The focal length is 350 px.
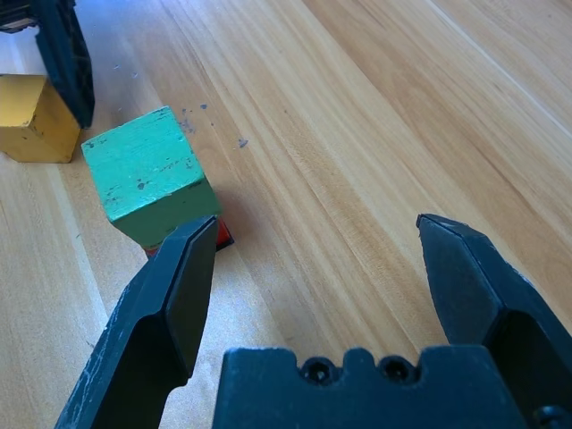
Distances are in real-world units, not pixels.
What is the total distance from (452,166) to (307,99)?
0.346ft

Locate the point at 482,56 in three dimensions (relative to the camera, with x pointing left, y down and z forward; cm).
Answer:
(-14.7, -11.4, 25.5)

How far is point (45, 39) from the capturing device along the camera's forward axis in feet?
0.625

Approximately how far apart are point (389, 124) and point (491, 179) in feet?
0.236

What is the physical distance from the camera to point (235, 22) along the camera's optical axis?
277 millimetres

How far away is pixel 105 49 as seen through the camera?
0.885 feet

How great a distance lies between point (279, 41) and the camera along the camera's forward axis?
10.57 inches

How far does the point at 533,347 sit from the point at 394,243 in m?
0.133

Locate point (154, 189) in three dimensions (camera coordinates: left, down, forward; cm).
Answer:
(4.8, -0.9, 13.4)

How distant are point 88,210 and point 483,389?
22.4 centimetres

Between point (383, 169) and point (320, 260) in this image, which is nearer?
point (320, 260)

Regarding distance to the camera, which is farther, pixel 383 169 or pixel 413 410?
pixel 383 169

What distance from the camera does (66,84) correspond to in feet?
0.657

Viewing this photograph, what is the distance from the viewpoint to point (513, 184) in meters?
0.215

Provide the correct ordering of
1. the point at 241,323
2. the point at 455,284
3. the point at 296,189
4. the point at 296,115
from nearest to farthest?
the point at 455,284 < the point at 241,323 < the point at 296,189 < the point at 296,115

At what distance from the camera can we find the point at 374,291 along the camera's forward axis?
0.634 feet

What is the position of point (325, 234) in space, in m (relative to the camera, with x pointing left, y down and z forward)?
(-0.026, 0.013, 0.207)

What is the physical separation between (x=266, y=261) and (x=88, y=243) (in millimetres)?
107

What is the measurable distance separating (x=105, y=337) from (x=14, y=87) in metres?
0.204

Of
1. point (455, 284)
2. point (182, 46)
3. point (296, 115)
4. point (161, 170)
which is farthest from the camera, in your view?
point (182, 46)

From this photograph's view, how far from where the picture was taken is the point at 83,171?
228 millimetres

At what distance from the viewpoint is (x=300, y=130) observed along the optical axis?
23.6 cm

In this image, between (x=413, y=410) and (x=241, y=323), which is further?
(x=241, y=323)
